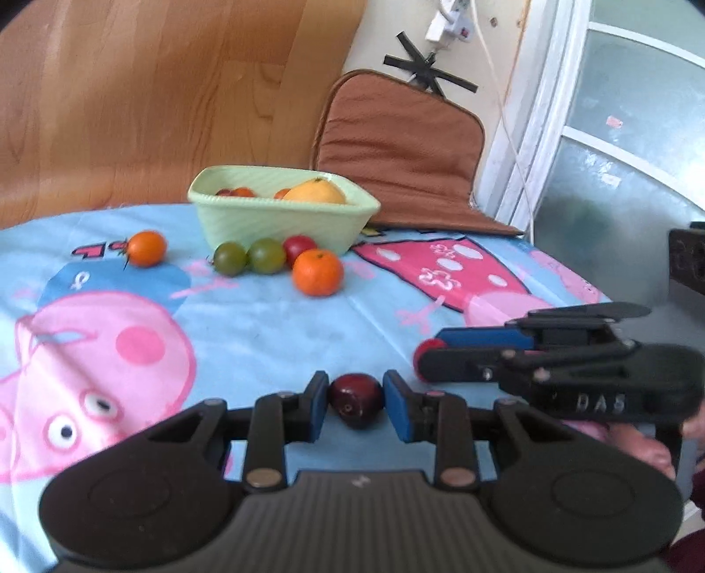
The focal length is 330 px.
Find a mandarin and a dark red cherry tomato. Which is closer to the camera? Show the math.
Mandarin: at (317, 271), depth ~ 23.1 cm
Dark red cherry tomato: at (356, 400), depth ~ 14.5 cm
Depths: 14.5 < 23.1
Closer: dark red cherry tomato
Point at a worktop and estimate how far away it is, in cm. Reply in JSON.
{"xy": [273, 326], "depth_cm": 20.5}
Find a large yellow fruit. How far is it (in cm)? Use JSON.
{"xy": [315, 192], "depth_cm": 28.7}
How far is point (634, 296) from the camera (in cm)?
46.7
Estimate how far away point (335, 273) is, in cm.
23.8
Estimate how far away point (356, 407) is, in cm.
14.5
